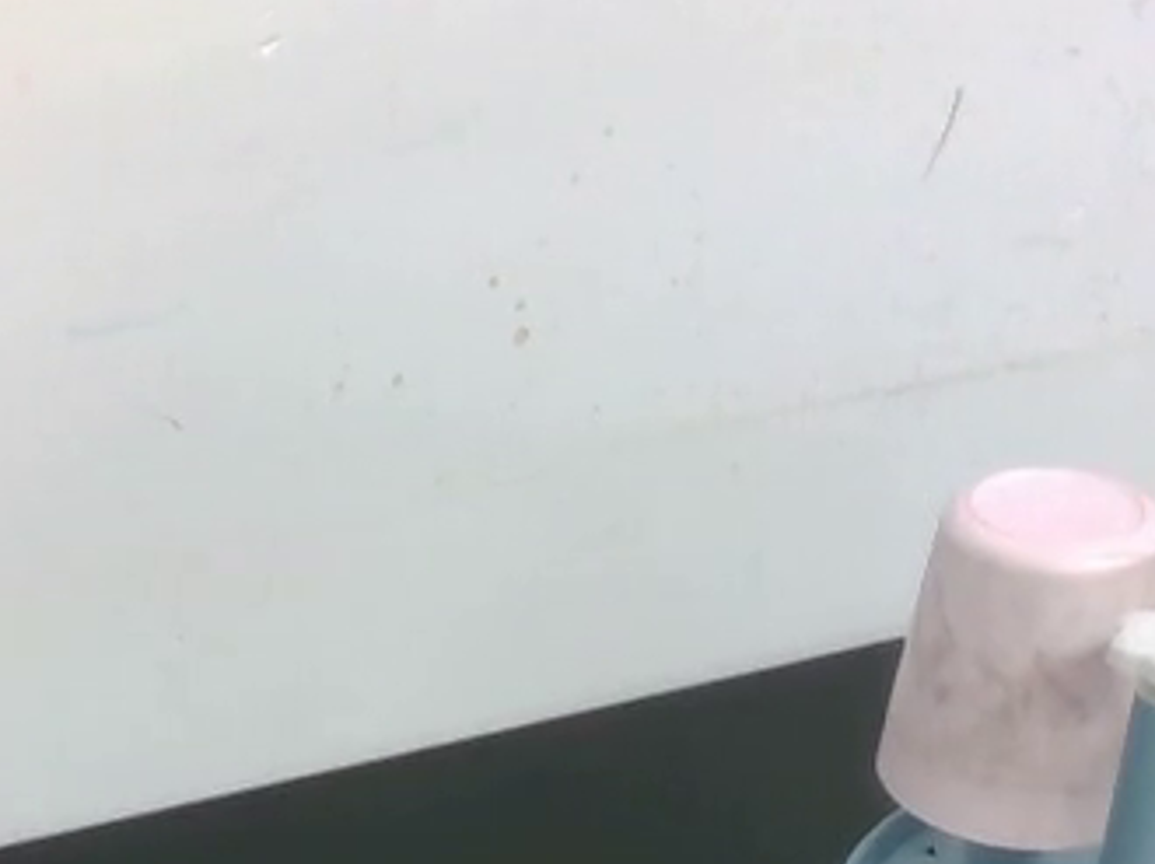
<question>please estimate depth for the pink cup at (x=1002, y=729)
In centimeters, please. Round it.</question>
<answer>Maybe 57 cm.</answer>
